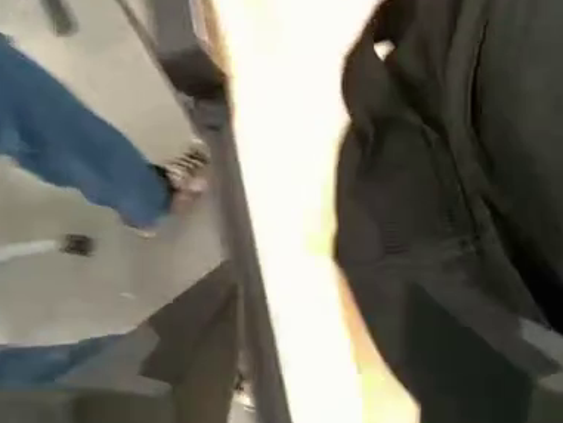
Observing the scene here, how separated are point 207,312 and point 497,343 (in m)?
0.043

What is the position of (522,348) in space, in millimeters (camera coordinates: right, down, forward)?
(33, 19, 67)

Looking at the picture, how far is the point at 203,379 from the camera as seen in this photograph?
0.072m

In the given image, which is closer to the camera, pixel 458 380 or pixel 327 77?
pixel 458 380

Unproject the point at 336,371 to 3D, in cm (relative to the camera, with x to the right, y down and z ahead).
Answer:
(2.9, 8.5, 25.6)

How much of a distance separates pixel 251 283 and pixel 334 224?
57 millimetres

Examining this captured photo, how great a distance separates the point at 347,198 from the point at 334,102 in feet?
0.186

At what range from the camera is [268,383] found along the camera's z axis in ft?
0.860

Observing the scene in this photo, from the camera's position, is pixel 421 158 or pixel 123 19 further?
pixel 123 19

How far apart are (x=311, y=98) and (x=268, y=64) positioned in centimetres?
3.3

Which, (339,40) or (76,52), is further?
(76,52)

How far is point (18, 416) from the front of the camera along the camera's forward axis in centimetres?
3.4

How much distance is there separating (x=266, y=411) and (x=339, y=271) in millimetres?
85

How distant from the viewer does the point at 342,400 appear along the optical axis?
0.834 feet

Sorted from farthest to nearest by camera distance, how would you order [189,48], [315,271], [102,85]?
[102,85] → [315,271] → [189,48]

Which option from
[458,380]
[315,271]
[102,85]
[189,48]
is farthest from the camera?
[102,85]

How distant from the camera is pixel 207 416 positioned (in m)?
0.076

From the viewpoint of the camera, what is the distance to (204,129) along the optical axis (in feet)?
0.919

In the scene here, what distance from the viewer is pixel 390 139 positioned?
252 mm

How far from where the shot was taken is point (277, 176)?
27.1 cm

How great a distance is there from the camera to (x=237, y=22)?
28.3 cm

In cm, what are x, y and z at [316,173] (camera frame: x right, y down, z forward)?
(2.0, -2.1, 26.8)

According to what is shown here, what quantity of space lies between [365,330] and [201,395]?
0.196 meters
